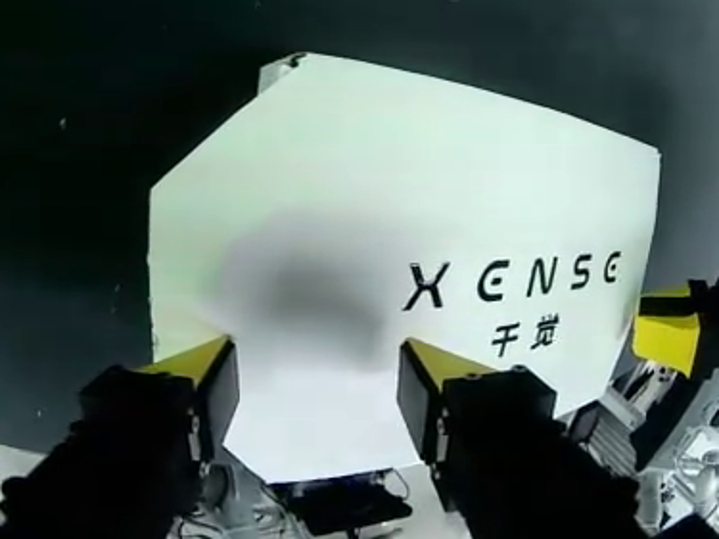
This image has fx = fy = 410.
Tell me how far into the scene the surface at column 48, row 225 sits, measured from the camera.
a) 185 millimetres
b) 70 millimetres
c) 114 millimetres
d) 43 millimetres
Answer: c)
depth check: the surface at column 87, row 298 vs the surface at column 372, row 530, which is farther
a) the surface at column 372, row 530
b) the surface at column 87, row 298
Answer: a)
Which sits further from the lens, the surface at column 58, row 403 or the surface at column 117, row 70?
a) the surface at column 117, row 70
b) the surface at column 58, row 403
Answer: b)
